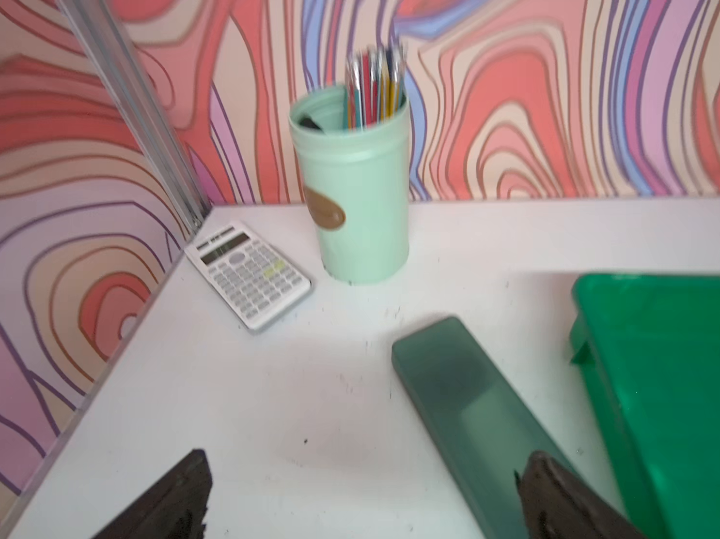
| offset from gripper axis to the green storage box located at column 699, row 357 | 11 inches to the right and 3 inches down |
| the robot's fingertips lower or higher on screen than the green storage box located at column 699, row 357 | lower |
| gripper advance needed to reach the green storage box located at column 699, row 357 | 6 inches |
